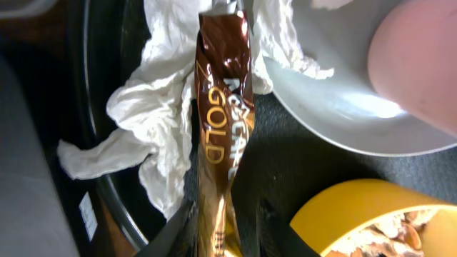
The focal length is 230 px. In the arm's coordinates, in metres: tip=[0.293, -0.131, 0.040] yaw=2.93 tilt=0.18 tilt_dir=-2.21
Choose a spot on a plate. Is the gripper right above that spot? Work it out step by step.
Plate: pixel (337, 106)
Going straight down, the gripper lands at: (221, 161)
Gap right in the image ~ 0.066 m
Gap up in the image ~ 0.035 m
Image right, in the arm's axes = (cos(yaw), sin(yaw)) = (cos(2.93), sin(2.93)) = (-0.978, 0.210)
Image up, in the arm's axes = (-sin(yaw), cos(yaw)) = (-0.210, -0.978)
Move = gap right * image right + gap up * image up = 0.066 * (-0.978, 0.210) + 0.035 * (-0.210, -0.978) = (-0.072, -0.020) m
New position = tip + move = (0.293, -0.131) + (-0.072, -0.020) = (0.221, -0.151) m
Length of the move = sqrt((-0.072)**2 + (-0.020)**2) = 0.075 m
Lined up (within 0.02 m)? 0.075 >= 0.02, so no
